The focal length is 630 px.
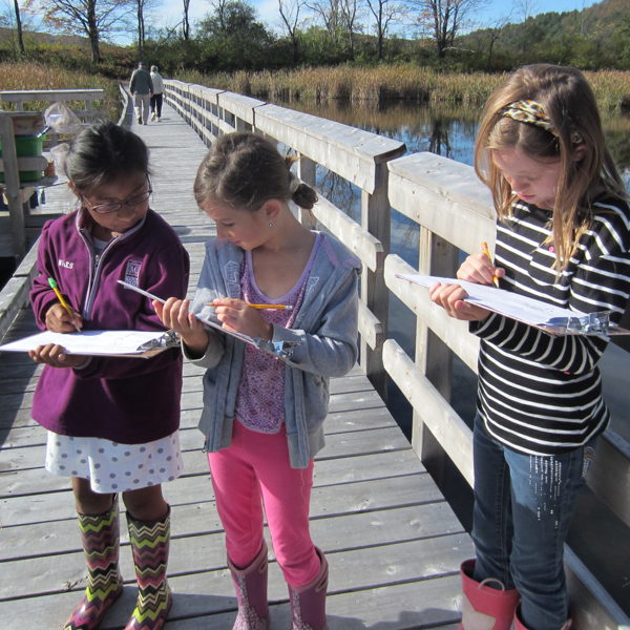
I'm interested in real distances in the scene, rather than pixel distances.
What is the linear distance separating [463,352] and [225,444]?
798 millimetres

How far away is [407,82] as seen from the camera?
24797 millimetres

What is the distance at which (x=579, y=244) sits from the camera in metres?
1.14

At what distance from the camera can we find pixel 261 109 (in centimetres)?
489

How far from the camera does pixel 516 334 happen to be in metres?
1.24

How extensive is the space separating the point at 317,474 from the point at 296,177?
1.29 metres

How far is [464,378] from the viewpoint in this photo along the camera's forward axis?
450cm

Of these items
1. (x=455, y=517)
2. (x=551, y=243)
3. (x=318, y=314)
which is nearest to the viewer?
(x=551, y=243)

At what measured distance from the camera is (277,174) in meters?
1.46

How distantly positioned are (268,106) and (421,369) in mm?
3165

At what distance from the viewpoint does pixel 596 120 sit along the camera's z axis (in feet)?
3.92

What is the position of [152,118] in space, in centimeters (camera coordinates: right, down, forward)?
(-450, -546, 1741)

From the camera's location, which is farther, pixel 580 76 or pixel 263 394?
pixel 263 394

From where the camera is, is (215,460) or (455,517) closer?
(215,460)

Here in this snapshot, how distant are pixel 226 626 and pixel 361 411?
4.32 ft

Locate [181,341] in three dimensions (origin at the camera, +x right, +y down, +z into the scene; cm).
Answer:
(-30, 6, 142)

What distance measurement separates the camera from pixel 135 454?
1.60 m

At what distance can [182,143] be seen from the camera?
12.3m

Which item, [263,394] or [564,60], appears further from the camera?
[564,60]

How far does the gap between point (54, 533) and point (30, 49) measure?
1937 inches

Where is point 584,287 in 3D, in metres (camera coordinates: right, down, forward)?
(0.48, -0.05, 1.12)

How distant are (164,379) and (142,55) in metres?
49.5

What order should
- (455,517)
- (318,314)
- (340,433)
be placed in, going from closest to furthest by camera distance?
(318,314)
(455,517)
(340,433)
